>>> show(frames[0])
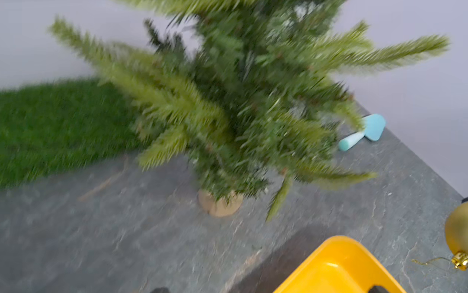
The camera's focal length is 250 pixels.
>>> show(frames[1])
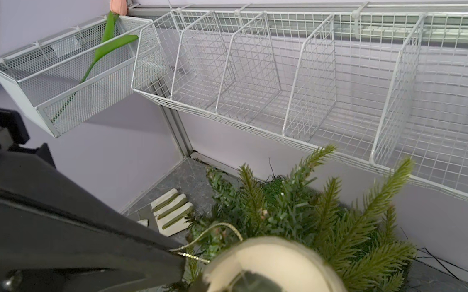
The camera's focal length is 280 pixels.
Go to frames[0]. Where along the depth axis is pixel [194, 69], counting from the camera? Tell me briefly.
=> 0.233 m, roughly.
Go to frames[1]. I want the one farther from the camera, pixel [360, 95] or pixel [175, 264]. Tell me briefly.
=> That would be pixel [360, 95].
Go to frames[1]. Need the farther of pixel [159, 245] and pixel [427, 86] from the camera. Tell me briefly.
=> My answer is pixel [427, 86].
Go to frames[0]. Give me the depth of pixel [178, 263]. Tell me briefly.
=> It's 0.368 m away.
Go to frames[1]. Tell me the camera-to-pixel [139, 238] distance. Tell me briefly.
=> 0.111 m, roughly.
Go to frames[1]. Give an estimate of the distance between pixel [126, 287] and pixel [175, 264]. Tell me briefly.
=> About 0.023 m, straight-line.
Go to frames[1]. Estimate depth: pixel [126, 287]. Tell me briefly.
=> Estimated at 0.115 m.
